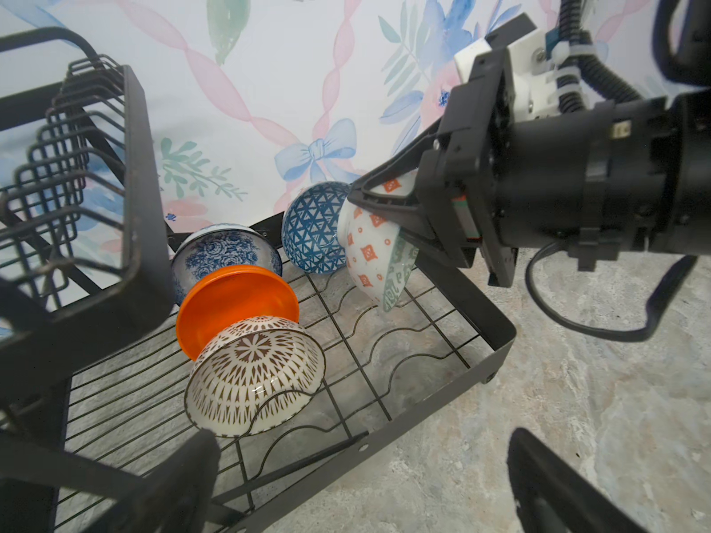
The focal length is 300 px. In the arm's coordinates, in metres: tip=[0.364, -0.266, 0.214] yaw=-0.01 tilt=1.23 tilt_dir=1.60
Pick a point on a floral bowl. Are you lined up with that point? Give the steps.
Floral bowl: pixel (224, 249)
Going straight down, the gripper lands at: (389, 527)
Gap right in the picture ≈ -0.181 m
Gap up in the picture ≈ 0.246 m
Picture right, in the arm's axes = (cos(yaw), sin(yaw)) = (cos(-0.01), sin(-0.01)) = (1.000, -0.010)
Picture up, in the arm's axes = (-sin(yaw), cos(yaw)) = (0.010, 1.000)
Move = gap right * picture right + gap up * picture up = -0.181 * (1.000, -0.010) + 0.246 * (0.010, 1.000) = (-0.179, 0.248) m
Target = tip + move = (0.364, -0.266) + (-0.179, 0.248) = (0.185, -0.018) m
Length of the move = sqrt((-0.179)^2 + 0.248^2) = 0.306 m
Lined up (within 0.02 m)? 0.306 >= 0.02, so no
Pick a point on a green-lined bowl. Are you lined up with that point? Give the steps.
Green-lined bowl: pixel (370, 258)
Going straight down, the gripper lands at: (389, 527)
Gap right in the picture ≈ 0.003 m
Gap up in the picture ≈ 0.115 m
Picture right, in the arm's axes = (cos(yaw), sin(yaw)) = (cos(-0.01), sin(-0.01)) = (1.000, -0.010)
Picture up, in the arm's axes = (-sin(yaw), cos(yaw)) = (0.010, 1.000)
Move = gap right * picture right + gap up * picture up = 0.003 * (1.000, -0.010) + 0.115 * (0.010, 1.000) = (0.004, 0.115) m
Target = tip + move = (0.364, -0.266) + (0.004, 0.115) = (0.368, -0.151) m
Length of the move = sqrt(0.004^2 + 0.115^2) = 0.115 m
Lined up (within 0.02 m)? 0.115 >= 0.02, so no
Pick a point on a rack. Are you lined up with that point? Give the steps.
Rack: pixel (405, 427)
Going straight down, the gripper lands at: (389, 527)
Gap right in the picture ≈ 0.019 m
Gap up in the picture ≈ 0.058 m
Picture right, in the arm's axes = (cos(yaw), sin(yaw)) = (cos(-0.01), sin(-0.01)) = (1.000, -0.010)
Picture up, in the arm's axes = (-sin(yaw), cos(yaw)) = (0.010, 1.000)
Move = gap right * picture right + gap up * picture up = 0.019 * (1.000, -0.010) + 0.058 * (0.010, 1.000) = (0.020, 0.058) m
Target = tip + move = (0.364, -0.266) + (0.020, 0.058) = (0.384, -0.208) m
Length of the move = sqrt(0.020^2 + 0.058^2) = 0.061 m
Lined up (within 0.02 m)? 0.061 >= 0.02, so no
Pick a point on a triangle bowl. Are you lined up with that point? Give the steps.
Triangle bowl: pixel (313, 225)
Going straight down, the gripper lands at: (389, 527)
Gap right in the picture ≈ -0.081 m
Gap up in the picture ≈ 0.300 m
Picture right, in the arm's axes = (cos(yaw), sin(yaw)) = (cos(-0.01), sin(-0.01)) = (1.000, -0.010)
Picture up, in the arm's axes = (-sin(yaw), cos(yaw)) = (0.010, 1.000)
Move = gap right * picture right + gap up * picture up = -0.081 * (1.000, -0.010) + 0.300 * (0.010, 1.000) = (-0.078, 0.301) m
Target = tip + move = (0.364, -0.266) + (-0.078, 0.301) = (0.286, 0.035) m
Length of the move = sqrt((-0.078)^2 + 0.301^2) = 0.311 m
Lined up (within 0.02 m)? 0.311 >= 0.02, so no
